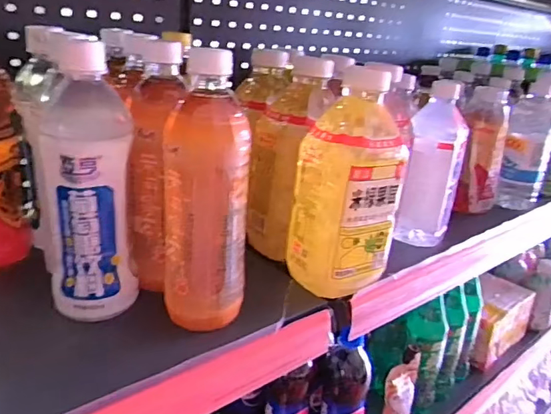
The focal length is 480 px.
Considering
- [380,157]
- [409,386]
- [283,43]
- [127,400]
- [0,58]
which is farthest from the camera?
[409,386]

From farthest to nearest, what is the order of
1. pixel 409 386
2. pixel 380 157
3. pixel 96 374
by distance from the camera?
pixel 409 386
pixel 380 157
pixel 96 374

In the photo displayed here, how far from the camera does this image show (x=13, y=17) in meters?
0.457

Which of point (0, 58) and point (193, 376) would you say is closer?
point (193, 376)

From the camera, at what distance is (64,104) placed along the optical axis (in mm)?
346

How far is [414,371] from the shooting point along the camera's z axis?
74.2 cm

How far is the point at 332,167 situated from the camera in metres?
0.413

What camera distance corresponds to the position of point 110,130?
0.358 meters

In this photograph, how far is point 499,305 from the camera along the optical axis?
1010 millimetres

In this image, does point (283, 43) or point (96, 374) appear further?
point (283, 43)

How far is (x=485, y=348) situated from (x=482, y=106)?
1.582 feet

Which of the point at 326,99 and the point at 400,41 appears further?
the point at 400,41

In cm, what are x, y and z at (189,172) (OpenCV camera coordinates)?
(-6.1, -2.5, 34.4)

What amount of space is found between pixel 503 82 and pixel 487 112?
14.7 centimetres

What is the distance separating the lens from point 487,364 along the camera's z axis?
92.0cm

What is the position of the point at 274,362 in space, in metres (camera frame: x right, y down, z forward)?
(-0.001, 0.126, 0.395)

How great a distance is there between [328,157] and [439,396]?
612 millimetres

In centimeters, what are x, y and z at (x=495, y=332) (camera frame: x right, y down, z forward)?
(43.0, 24.5, 93.6)

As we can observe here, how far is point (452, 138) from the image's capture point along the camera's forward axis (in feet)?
1.815

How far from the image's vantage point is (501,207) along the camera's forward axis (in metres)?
0.814

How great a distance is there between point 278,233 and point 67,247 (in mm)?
199

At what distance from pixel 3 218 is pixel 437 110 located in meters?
0.472

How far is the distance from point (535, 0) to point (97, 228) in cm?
131.2
